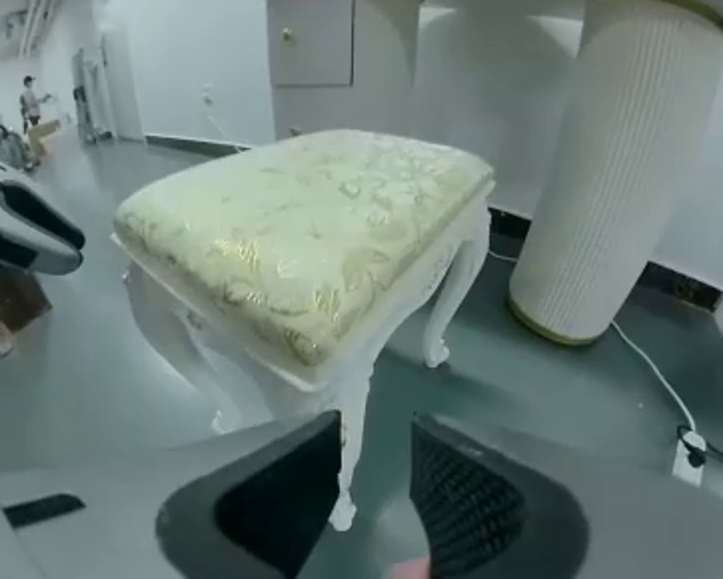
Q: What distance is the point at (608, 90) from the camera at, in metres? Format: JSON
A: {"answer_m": 0.335}
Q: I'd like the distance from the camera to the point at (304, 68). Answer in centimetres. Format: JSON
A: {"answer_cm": 56.0}
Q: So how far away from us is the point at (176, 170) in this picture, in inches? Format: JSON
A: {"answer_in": 63.5}
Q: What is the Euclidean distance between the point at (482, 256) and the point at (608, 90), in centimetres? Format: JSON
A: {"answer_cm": 36.1}
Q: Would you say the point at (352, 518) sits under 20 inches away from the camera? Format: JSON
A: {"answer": true}
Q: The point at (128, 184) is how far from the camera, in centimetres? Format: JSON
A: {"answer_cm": 149.3}
